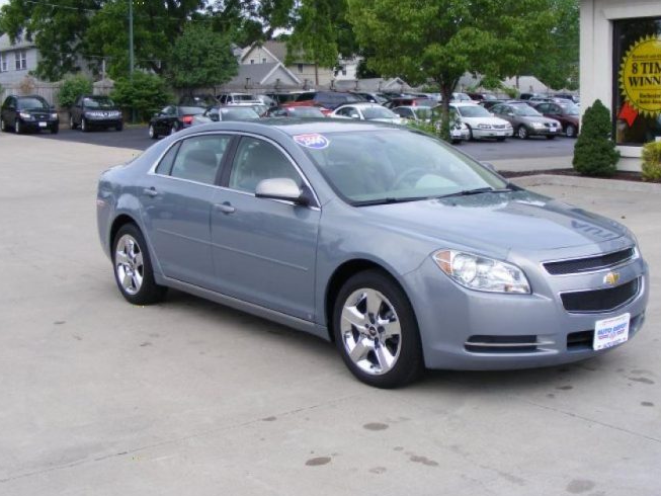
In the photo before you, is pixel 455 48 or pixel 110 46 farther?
pixel 110 46

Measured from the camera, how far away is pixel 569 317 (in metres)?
5.58

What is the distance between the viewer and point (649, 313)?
7.72 metres

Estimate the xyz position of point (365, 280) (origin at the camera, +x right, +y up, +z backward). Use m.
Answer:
(0.22, -0.20, -5.94)

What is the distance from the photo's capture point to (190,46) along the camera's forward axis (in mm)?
50301

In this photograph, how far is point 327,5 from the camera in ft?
179

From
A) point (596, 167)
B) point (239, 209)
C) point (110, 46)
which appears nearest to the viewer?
point (239, 209)

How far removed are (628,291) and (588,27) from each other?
1276 centimetres

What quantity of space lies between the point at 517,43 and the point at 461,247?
1744 cm

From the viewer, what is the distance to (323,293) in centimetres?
623

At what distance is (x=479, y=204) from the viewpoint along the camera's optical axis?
6447 mm

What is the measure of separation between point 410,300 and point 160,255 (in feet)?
9.17

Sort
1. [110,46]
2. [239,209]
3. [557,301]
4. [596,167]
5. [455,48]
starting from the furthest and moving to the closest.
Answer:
[110,46] → [455,48] → [596,167] → [239,209] → [557,301]

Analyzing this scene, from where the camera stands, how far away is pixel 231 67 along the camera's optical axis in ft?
170

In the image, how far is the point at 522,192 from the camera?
7067mm

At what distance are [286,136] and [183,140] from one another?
1.33 meters

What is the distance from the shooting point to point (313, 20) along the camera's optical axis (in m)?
53.3

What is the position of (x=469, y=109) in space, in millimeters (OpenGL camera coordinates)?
(5066, 5047, -35296)

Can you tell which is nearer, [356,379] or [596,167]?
[356,379]

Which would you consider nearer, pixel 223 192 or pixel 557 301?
pixel 557 301

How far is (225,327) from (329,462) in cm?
285

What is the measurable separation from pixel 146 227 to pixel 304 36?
4652 cm

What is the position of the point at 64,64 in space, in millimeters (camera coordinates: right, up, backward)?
(-15135, 10444, -55056)
